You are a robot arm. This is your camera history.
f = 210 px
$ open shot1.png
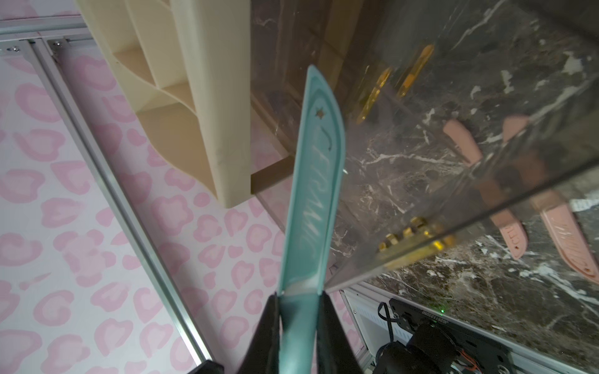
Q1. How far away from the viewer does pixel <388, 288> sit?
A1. approx. 47.1 cm

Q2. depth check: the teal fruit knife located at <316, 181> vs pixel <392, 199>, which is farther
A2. pixel <392, 199>

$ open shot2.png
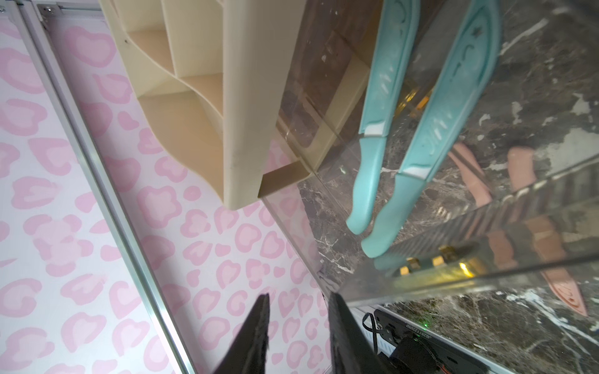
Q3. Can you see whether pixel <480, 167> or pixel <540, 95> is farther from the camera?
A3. pixel <480, 167>

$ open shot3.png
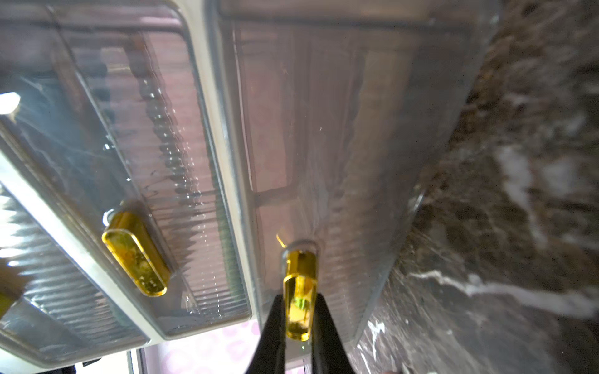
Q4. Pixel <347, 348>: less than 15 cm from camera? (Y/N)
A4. N

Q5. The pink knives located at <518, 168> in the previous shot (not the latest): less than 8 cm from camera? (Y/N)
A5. N

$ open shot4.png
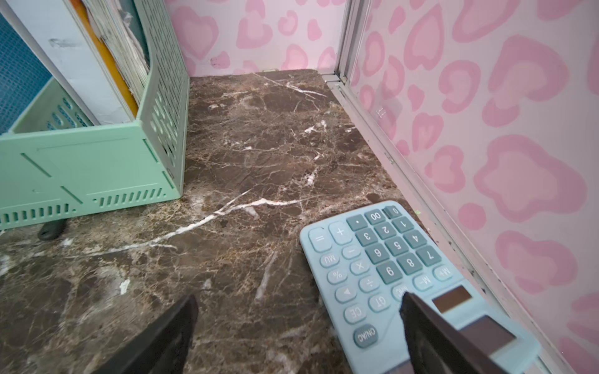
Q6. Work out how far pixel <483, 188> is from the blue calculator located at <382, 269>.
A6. approx. 20.2 cm

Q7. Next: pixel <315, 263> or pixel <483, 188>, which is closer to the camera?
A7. pixel <315, 263>

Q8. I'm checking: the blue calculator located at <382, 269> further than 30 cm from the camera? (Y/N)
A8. N

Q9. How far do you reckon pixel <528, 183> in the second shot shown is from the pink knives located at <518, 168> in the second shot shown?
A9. approx. 1.6 cm

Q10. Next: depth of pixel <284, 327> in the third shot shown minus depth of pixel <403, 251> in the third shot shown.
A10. approx. -4.2 cm

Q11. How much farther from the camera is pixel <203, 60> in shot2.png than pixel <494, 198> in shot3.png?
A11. 6.2 cm

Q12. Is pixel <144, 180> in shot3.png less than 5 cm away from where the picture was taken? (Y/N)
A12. N

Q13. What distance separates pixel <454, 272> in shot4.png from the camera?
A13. approx. 17.7 cm

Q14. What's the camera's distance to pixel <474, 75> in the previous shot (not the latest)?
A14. approx. 6.7 cm

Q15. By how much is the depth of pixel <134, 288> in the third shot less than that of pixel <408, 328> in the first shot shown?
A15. 32.1 cm

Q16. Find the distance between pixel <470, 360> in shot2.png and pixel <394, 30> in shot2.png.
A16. approx. 45.4 cm

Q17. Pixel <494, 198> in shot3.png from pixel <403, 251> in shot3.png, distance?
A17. approx. 5.7 cm

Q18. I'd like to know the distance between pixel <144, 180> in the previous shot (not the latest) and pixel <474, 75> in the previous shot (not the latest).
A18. approx. 12.0 cm

